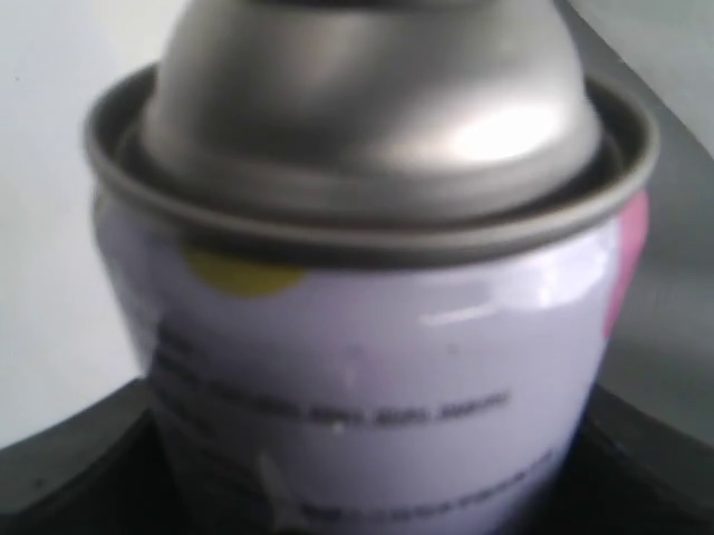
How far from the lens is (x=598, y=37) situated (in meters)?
0.668

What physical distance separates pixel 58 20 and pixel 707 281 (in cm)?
76.6

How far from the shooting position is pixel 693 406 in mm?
800

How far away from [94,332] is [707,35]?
66.1cm

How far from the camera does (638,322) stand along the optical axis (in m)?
0.803

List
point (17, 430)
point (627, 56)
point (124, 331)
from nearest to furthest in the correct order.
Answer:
point (17, 430), point (124, 331), point (627, 56)

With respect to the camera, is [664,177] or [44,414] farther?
[664,177]

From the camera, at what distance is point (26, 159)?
0.278m

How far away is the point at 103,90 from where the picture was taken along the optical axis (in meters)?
0.313

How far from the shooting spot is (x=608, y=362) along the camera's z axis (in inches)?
33.87

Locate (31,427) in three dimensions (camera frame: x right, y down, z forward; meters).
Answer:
(-0.150, 0.084, 0.257)

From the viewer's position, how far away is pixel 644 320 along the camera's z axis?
0.798 meters

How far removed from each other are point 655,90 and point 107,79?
0.608 metres

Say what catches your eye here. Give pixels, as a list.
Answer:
- spray can (368, 336)

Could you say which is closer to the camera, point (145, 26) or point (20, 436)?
point (20, 436)

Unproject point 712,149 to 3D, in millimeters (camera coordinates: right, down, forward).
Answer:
(417, -113, 650)

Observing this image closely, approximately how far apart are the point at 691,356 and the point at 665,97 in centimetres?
36.6

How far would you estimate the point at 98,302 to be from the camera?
288mm
